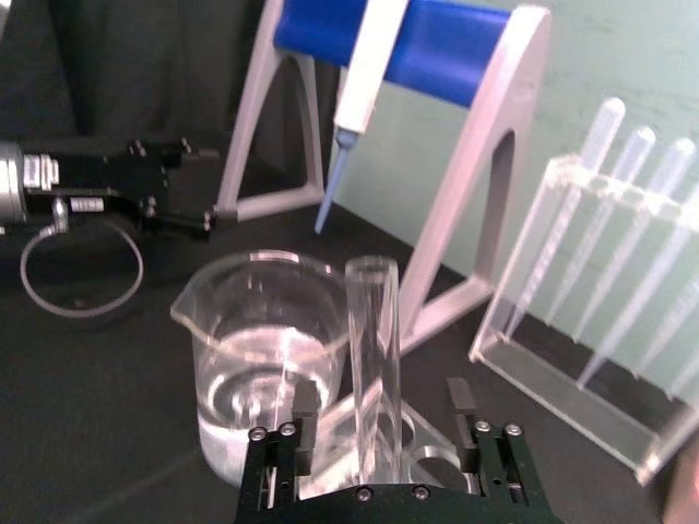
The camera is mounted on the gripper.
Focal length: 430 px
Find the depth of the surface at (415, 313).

37.0 centimetres.

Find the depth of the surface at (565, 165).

29.7 centimetres.

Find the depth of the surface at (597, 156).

29.0 centimetres.

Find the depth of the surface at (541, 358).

40.5 centimetres.

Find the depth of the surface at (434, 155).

83.5 centimetres.

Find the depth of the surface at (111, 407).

30.0 centimetres.

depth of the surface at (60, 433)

28.0 centimetres.

